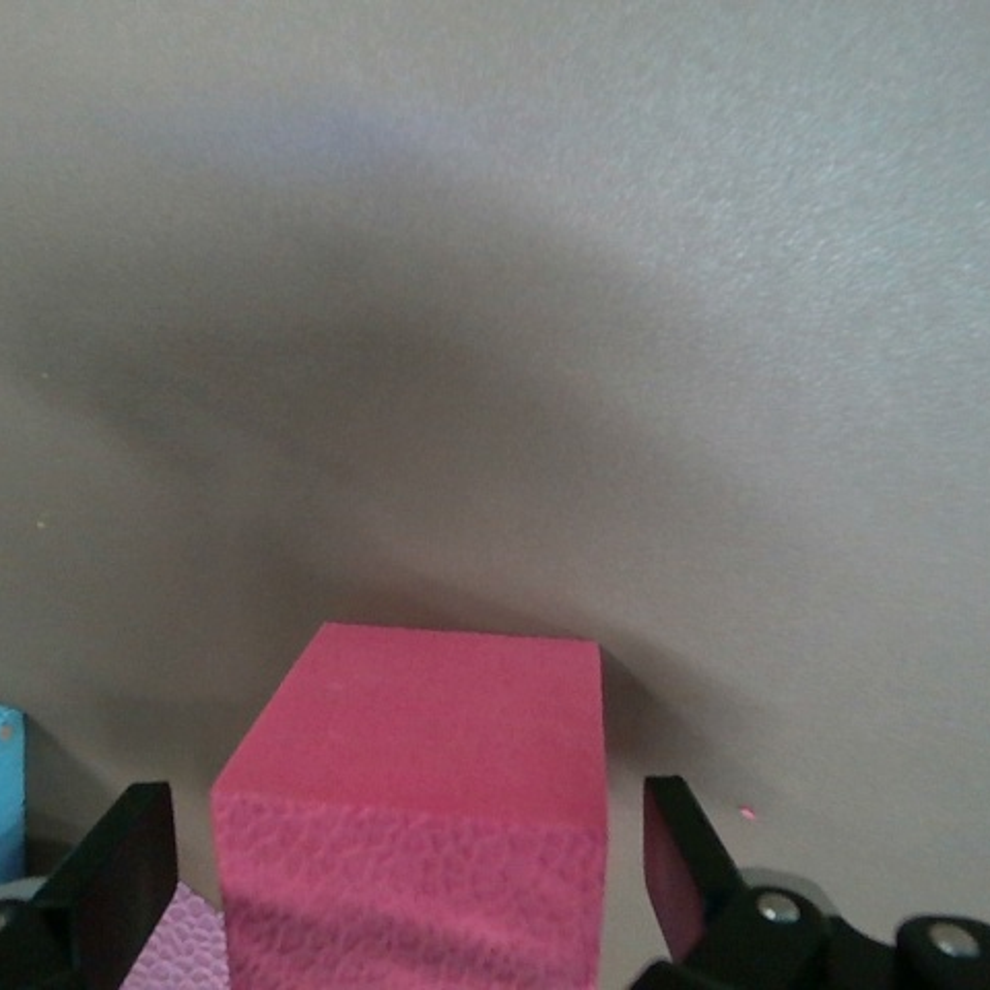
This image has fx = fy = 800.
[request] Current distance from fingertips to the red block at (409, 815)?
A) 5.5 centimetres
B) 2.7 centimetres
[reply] A
